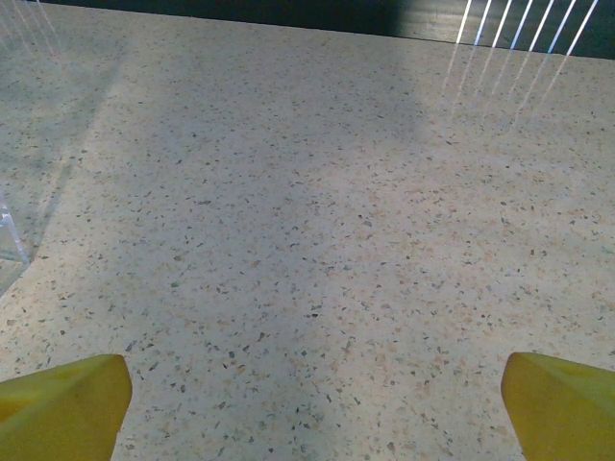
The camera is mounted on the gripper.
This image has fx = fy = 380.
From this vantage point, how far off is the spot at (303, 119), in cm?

Somewhere near 29.9 cm.

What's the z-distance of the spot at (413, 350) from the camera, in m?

About 0.177 m.

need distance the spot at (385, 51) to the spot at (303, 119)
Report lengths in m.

Estimated: 0.158 m.

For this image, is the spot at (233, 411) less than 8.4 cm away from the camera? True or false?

False

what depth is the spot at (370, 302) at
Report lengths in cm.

Around 19.3 cm.

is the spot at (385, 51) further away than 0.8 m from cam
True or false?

False

